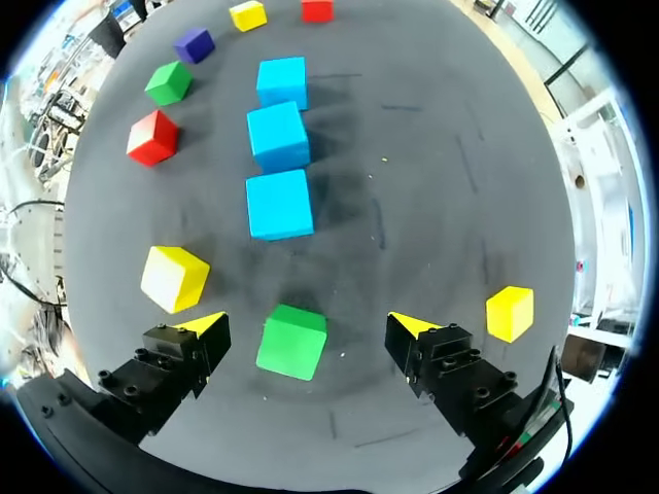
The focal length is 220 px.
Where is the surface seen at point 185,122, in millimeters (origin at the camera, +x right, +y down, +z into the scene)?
(-107, -96, 138)

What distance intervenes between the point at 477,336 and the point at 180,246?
9.07 inches

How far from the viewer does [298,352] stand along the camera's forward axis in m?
0.095

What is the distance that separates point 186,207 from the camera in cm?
13.3

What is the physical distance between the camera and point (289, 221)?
0.331ft

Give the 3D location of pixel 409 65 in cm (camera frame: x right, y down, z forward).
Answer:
(8.6, -16.0, 13.7)

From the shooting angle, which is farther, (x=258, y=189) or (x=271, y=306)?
(x=271, y=306)

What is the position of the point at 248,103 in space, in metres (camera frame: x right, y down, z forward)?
(-0.051, -0.104, 0.137)

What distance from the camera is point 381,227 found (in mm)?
129

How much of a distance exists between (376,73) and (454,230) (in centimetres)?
13.9

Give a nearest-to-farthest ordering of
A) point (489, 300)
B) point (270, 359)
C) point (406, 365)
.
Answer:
point (406, 365) → point (270, 359) → point (489, 300)

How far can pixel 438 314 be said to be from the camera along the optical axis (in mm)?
124

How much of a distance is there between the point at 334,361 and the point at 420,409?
9.3 cm

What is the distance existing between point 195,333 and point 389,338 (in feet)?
0.290

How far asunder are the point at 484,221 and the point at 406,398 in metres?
0.146

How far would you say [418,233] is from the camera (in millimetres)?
128

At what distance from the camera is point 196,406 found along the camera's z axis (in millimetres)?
123

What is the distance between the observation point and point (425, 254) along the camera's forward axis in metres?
0.127

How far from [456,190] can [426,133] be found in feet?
0.157

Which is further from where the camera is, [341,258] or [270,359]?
[341,258]

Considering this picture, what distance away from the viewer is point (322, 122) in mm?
134

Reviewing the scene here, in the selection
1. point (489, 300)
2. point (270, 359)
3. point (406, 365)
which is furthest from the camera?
point (489, 300)
